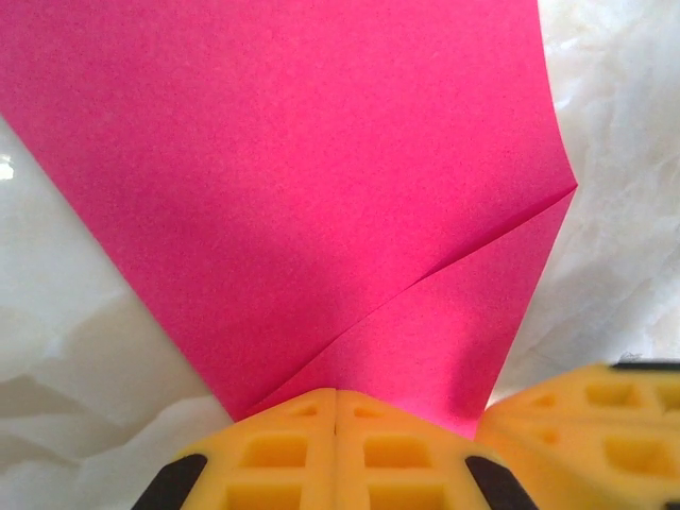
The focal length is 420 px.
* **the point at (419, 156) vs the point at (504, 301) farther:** The point at (504, 301).
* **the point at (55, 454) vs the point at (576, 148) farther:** The point at (576, 148).
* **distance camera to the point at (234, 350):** 8.0 cm.
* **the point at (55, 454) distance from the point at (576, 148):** 13.0 cm.
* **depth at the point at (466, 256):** 9.8 cm.
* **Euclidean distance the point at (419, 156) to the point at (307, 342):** 4.4 cm.
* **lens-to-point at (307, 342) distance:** 8.6 cm.
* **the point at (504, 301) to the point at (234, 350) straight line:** 7.0 cm.
